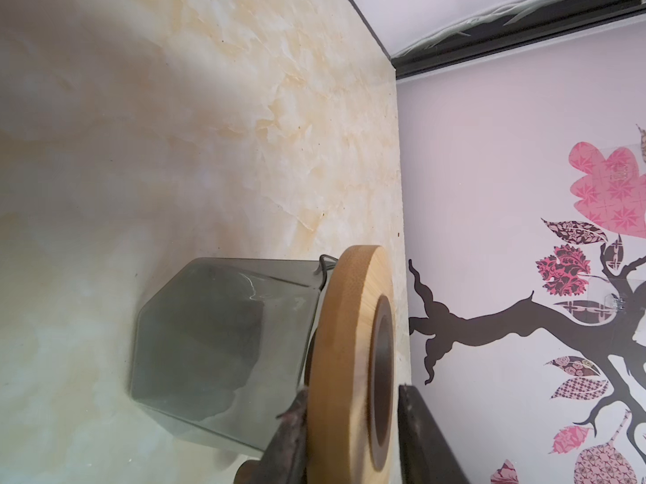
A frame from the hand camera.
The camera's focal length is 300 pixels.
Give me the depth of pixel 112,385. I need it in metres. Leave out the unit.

0.146

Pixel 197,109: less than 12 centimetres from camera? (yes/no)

no

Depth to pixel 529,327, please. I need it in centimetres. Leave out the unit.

51.7

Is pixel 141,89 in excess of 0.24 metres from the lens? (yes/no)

no

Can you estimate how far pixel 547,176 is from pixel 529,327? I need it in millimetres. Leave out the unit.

260

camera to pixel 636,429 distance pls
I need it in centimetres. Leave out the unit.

44.5

